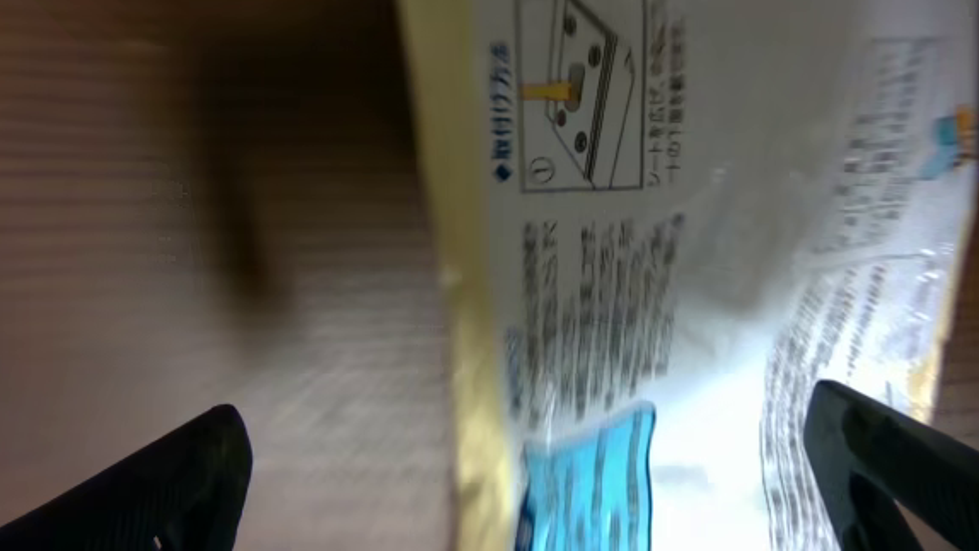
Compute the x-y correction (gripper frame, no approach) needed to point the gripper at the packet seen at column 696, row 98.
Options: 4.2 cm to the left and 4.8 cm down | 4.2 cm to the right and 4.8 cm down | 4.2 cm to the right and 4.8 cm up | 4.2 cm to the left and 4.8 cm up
4.2 cm to the right and 4.8 cm up
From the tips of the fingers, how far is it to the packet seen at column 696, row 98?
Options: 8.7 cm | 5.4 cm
8.7 cm
